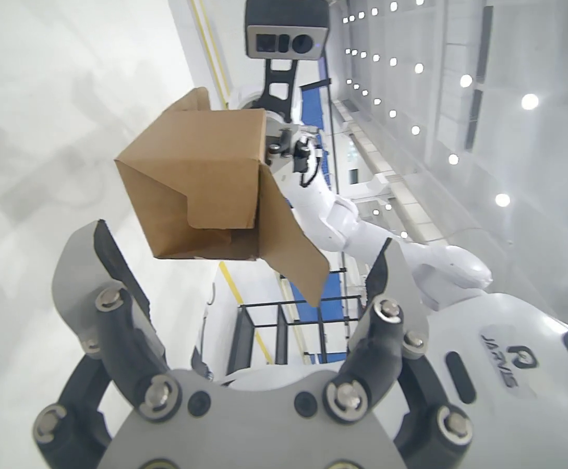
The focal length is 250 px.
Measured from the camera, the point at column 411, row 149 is 5.96 m away.
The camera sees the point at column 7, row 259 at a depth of 0.15 m.
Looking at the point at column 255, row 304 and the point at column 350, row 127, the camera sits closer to the point at column 255, row 304.
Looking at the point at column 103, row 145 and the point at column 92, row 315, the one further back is the point at column 103, row 145.
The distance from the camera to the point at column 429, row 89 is 4.98 m.
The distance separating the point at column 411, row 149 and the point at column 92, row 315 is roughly 6.90 m.
